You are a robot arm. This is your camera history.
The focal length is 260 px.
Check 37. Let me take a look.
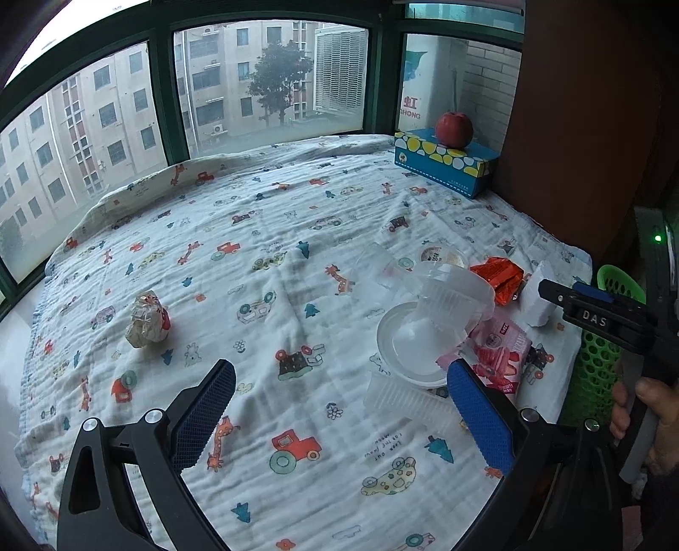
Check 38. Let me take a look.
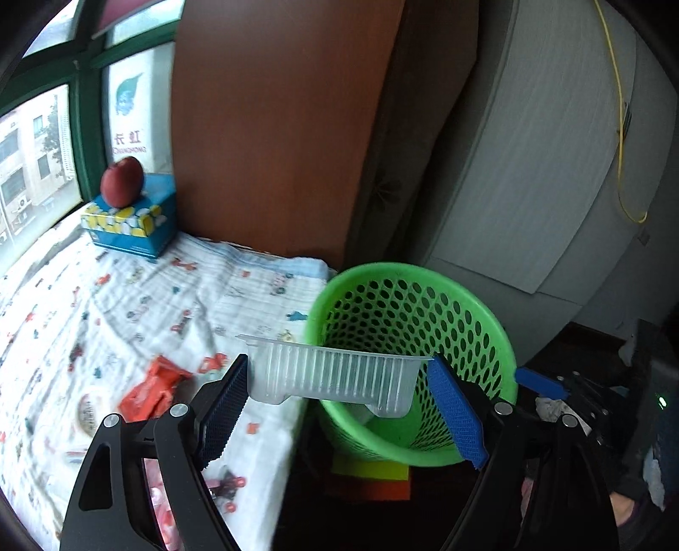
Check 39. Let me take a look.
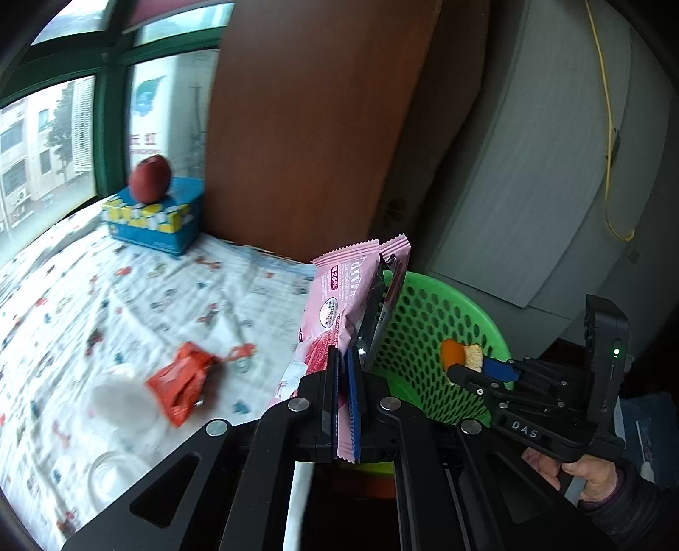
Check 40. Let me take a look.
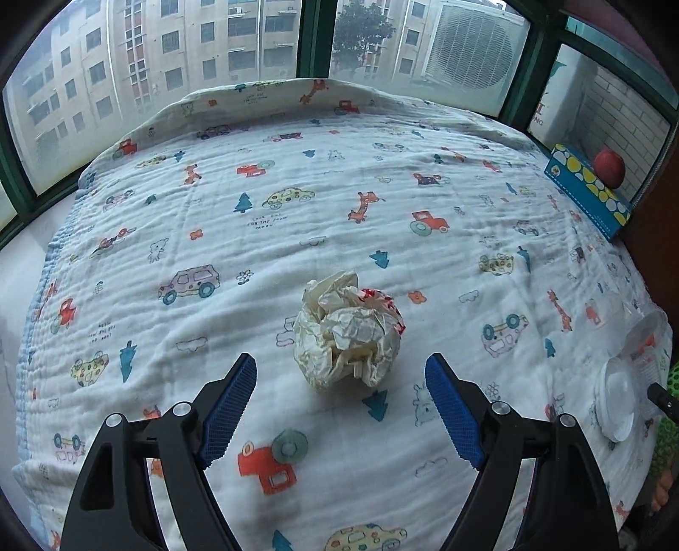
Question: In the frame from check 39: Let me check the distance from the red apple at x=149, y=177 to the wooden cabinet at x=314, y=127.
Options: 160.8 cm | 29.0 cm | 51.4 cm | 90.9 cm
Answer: 29.0 cm

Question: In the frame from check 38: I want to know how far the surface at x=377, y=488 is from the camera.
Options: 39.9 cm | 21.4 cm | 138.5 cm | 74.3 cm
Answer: 39.9 cm

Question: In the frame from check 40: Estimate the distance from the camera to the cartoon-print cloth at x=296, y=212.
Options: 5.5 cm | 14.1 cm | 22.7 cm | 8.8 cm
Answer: 22.7 cm

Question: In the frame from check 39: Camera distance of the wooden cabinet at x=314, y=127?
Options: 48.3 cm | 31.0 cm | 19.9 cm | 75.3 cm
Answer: 31.0 cm

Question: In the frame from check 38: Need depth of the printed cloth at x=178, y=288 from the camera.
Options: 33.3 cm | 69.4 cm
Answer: 33.3 cm

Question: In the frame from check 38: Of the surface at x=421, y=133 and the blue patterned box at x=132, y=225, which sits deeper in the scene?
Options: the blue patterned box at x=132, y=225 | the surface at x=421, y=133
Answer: the surface at x=421, y=133

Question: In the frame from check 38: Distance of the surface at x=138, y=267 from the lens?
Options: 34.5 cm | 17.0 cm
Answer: 34.5 cm

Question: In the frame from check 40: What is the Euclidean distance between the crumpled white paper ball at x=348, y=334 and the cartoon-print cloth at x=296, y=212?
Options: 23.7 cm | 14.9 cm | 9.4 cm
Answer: 14.9 cm

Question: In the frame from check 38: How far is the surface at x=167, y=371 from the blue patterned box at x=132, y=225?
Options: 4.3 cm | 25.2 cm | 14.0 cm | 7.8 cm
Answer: 25.2 cm

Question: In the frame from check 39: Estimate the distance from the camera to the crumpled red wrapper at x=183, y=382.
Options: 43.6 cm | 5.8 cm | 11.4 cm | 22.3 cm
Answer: 22.3 cm

